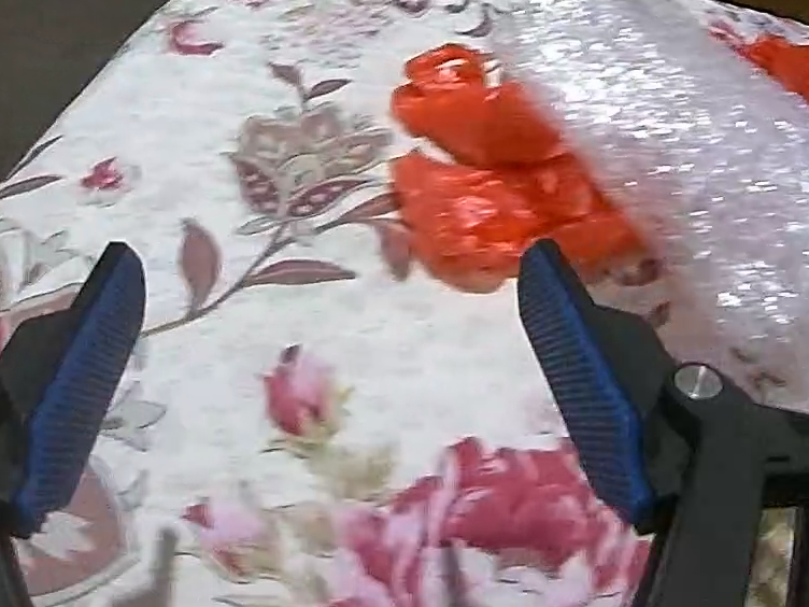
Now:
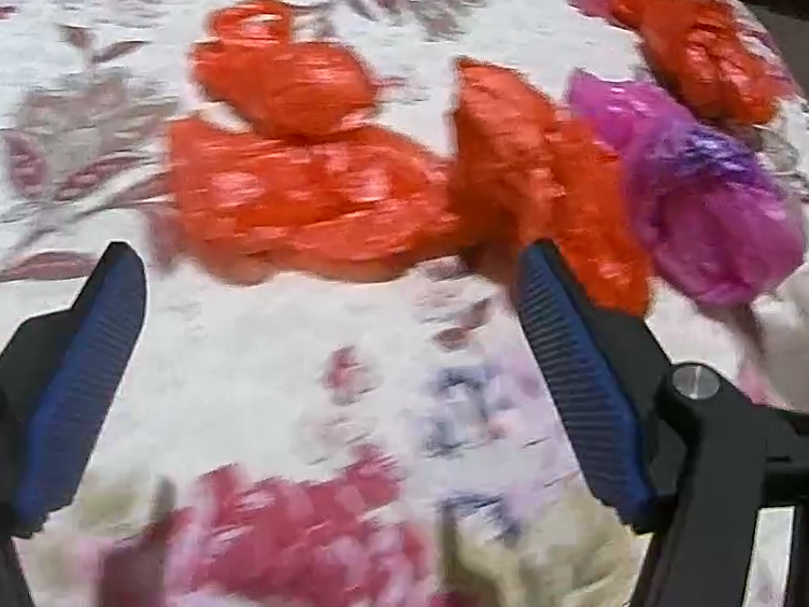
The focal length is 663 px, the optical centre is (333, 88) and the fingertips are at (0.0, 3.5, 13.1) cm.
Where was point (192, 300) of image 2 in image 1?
[425, 302]
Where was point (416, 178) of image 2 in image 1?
[609, 198]
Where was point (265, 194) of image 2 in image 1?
[497, 214]
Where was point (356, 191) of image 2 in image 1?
[568, 207]
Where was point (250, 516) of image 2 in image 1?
[489, 480]
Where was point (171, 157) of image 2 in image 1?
[394, 181]
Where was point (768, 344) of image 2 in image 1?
out of view
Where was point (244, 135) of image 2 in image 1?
[455, 165]
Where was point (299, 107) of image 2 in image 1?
[512, 140]
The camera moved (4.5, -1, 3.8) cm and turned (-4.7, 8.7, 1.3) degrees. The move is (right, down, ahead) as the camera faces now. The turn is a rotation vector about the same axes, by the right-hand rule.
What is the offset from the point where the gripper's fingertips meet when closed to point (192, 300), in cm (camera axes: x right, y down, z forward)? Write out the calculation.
In image 1: (425, 302)
Lens distortion: too large to triangulate
Depth by eye ~ 20.3 cm
Right of the camera ~ -4.6 cm
Down from the camera ~ 6.9 cm
Offset = (right, down, depth) - fingertips = (-4.6, 6.9, 20.3) - (0.0, 3.5, 13.1) = (-4.6, 3.4, 7.2) cm
Would closing now pinch that exact spot? no
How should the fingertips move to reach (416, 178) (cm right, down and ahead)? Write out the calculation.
In image 1: (609, 198)
Lens distortion: too large to triangulate
Depth by eye ~ 23.3 cm
Right of the camera = (x - centre x) * depth / focal length = (416 - 333) * 23.3 / 663 = 2.9 cm
Down from the camera = (y - centre y) * depth / focal length = (178 - 88) * 23.3 / 663 = 3.2 cm
Offset = (right, down, depth) - fingertips = (2.9, 3.2, 23.3) - (0.0, 3.5, 13.1) = (2.9, -0.3, 10.2) cm
Would closing now pinch that exact spot? no
